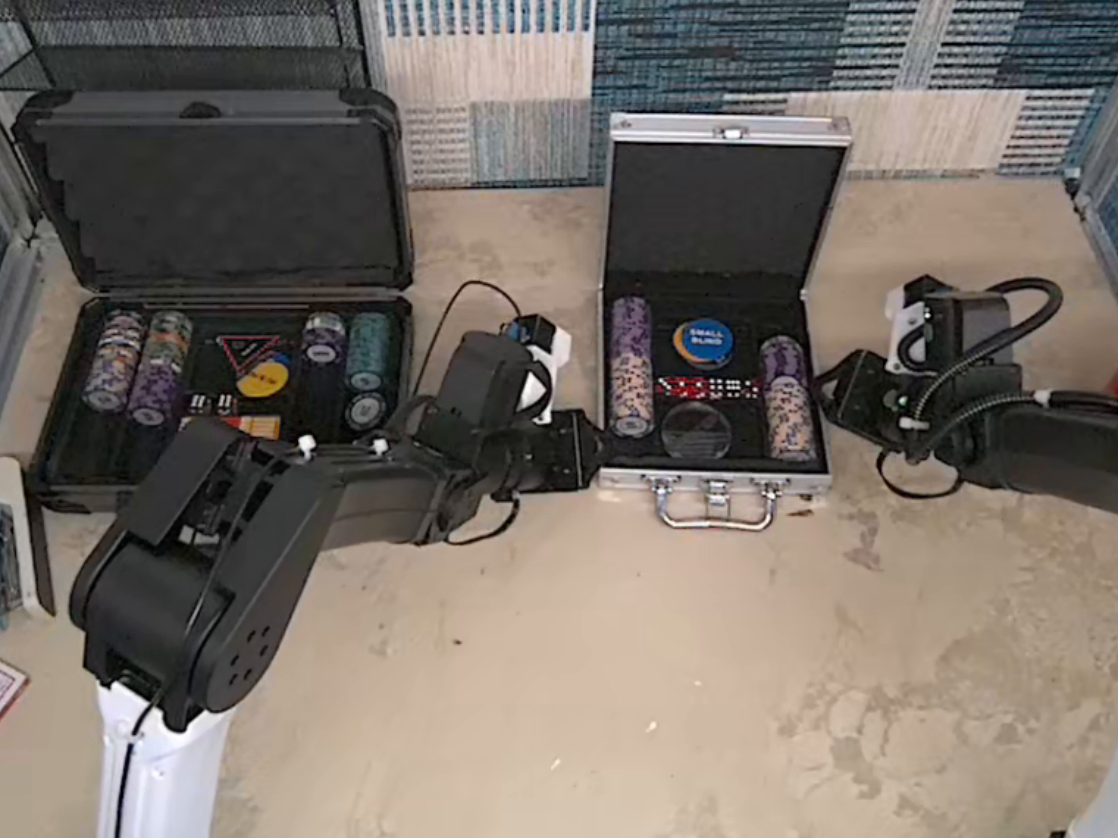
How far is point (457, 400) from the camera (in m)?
0.812
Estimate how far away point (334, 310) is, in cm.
107.6
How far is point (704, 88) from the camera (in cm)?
117.8
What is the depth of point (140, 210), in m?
0.999
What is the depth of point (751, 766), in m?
0.847
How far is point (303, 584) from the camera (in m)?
0.572
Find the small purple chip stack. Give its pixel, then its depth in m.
(322, 340), 1.058 m
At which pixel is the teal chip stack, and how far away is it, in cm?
(372, 334), 105.9 cm
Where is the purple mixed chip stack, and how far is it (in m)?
(154, 388), 1.021 m
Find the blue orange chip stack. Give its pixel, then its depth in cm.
(106, 387), 102.2 cm
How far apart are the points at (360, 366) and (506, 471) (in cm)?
23.6
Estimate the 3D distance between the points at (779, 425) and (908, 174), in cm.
42.7
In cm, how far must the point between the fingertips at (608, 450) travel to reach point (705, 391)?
11.6
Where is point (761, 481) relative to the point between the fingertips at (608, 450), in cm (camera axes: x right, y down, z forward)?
13.1, 2.4, -2.2
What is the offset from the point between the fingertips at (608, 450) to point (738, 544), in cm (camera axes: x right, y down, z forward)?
11.0, 7.8, -2.6
